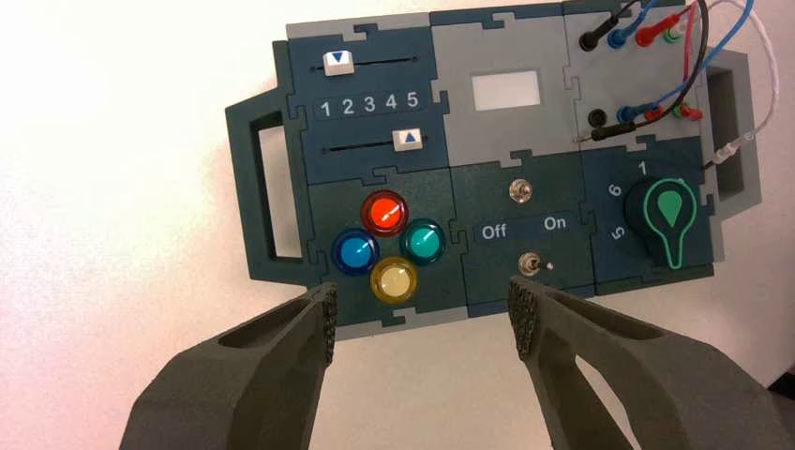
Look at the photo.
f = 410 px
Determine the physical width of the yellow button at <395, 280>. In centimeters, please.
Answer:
I'd put it at 3.1 cm.
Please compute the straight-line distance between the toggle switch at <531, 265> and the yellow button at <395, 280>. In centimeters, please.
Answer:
roughly 10.2 cm
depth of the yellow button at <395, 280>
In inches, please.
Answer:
10.5 in from the camera.
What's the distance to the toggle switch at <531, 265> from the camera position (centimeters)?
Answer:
I'd estimate 29.4 cm.
